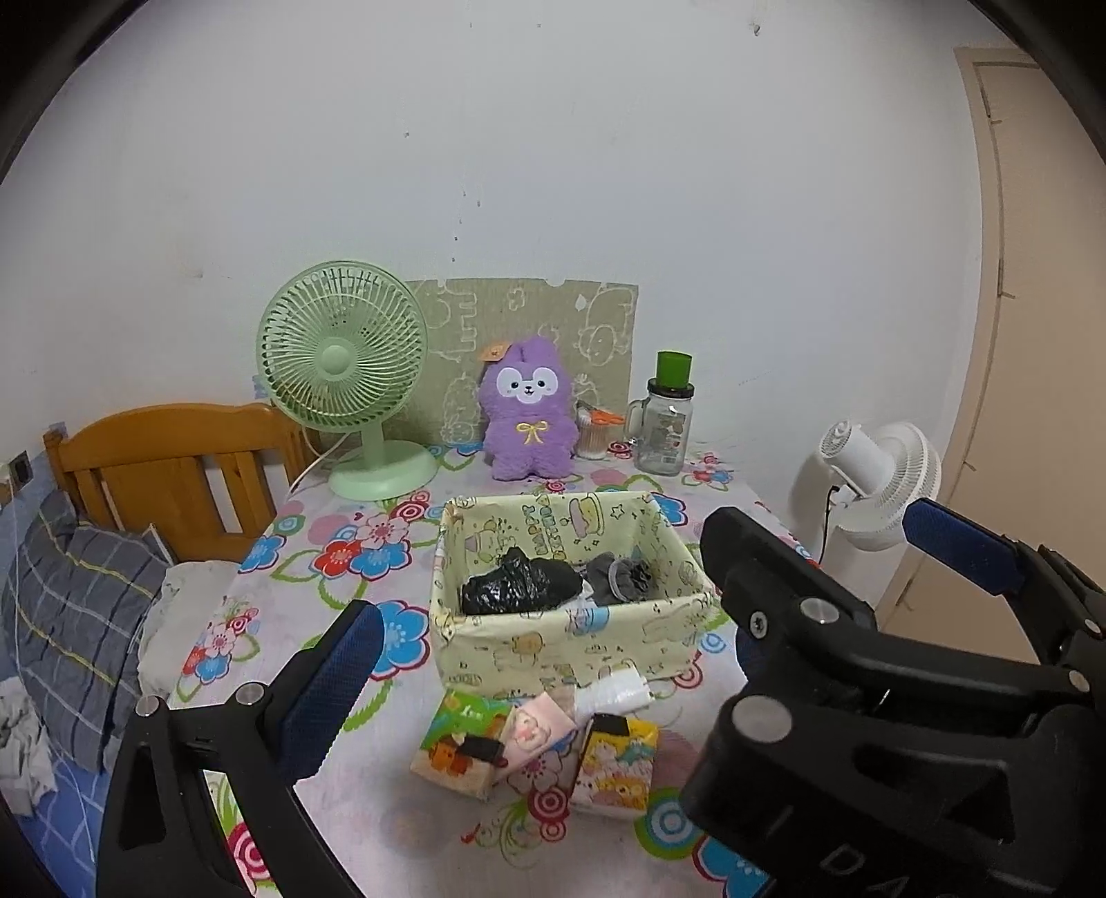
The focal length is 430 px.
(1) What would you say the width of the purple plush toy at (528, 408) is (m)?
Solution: roughly 0.13 meters
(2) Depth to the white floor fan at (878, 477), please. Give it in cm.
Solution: roughly 67 centimeters
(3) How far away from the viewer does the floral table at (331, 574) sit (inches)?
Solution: roughly 16 inches
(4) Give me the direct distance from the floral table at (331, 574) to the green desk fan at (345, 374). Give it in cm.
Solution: roughly 22 centimeters
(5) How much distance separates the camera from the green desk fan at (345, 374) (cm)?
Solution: roughly 43 centimeters
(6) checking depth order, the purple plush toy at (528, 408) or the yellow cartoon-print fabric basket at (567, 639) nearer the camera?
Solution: the yellow cartoon-print fabric basket
